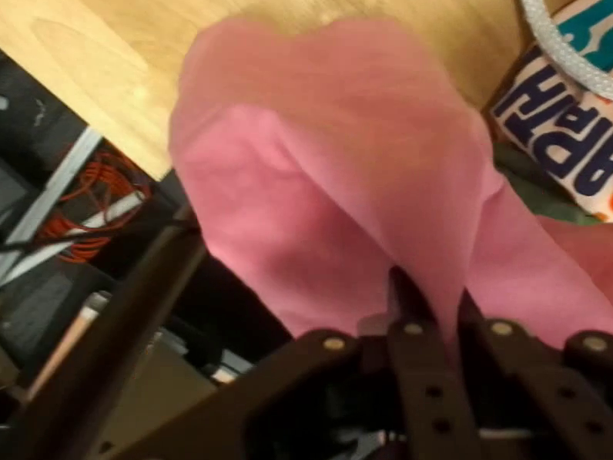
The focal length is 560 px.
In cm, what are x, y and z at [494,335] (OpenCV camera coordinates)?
(4.2, 2.3, 12.5)

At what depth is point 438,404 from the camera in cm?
9.3

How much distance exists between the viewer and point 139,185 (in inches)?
53.20

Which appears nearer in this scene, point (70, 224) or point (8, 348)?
point (70, 224)

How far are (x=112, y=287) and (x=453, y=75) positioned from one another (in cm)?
73.5

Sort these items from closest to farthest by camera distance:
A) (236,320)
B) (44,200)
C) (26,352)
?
(236,320) < (44,200) < (26,352)

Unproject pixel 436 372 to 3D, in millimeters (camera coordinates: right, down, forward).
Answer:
(24, 26, 104)

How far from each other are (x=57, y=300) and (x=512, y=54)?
56.04 inches

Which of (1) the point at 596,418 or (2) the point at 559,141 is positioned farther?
(2) the point at 559,141

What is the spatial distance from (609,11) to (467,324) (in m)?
0.317

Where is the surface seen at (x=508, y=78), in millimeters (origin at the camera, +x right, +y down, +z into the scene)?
(147, -110, 407)

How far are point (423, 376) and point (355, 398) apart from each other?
2.4 cm

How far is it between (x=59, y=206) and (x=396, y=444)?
56.70 inches

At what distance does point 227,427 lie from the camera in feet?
0.312

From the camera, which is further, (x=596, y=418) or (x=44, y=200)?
(x=44, y=200)

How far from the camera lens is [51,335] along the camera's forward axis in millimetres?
996

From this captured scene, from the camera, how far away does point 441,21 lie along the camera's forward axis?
396 millimetres

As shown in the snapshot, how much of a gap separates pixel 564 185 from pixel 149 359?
2.345 feet

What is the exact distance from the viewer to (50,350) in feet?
3.223

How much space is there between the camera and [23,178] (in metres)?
1.299

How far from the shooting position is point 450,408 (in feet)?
0.303

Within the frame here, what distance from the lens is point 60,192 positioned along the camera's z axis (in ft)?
4.311

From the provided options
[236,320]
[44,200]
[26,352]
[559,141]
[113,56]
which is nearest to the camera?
[559,141]
